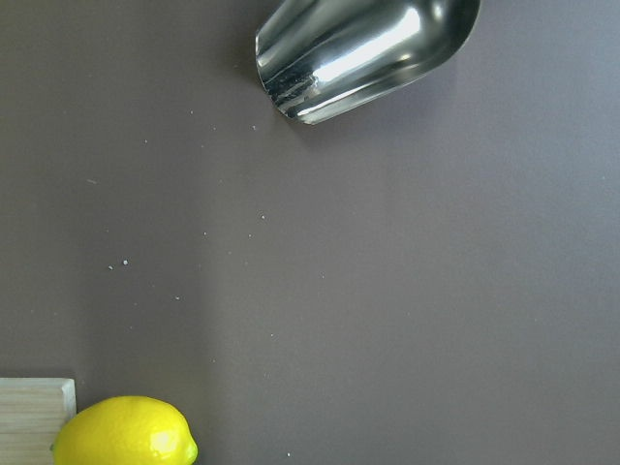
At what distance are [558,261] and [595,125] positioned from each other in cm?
10.4

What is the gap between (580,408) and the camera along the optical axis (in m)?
0.352

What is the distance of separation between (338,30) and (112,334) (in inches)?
10.37

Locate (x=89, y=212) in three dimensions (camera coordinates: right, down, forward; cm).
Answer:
(-15.7, -1.3, 31.7)

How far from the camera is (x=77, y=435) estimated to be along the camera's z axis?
11.29 inches

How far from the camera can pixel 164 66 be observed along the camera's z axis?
309 mm

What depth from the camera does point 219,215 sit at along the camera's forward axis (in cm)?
32.2

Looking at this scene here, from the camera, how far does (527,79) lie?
1.061 feet

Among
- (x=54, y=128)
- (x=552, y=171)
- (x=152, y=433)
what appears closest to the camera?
(x=152, y=433)

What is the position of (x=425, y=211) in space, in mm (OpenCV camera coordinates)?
(84, -14, 329)

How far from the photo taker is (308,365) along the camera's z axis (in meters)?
0.337

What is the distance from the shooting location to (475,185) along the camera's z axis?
1.080 feet

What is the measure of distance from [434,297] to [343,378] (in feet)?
0.301

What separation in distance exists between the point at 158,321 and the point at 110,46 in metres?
0.195

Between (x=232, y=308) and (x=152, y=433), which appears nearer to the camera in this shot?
(x=152, y=433)

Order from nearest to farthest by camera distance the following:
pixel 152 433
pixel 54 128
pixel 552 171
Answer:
pixel 152 433, pixel 54 128, pixel 552 171

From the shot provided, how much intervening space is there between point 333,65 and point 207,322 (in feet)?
0.658

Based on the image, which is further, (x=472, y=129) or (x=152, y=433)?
(x=472, y=129)

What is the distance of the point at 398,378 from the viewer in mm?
342

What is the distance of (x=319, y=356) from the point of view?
13.25 inches

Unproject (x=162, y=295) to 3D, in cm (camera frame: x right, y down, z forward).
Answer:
(-10.8, 4.7, 32.6)

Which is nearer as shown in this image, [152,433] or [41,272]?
[152,433]

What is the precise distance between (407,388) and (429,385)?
0.057 feet
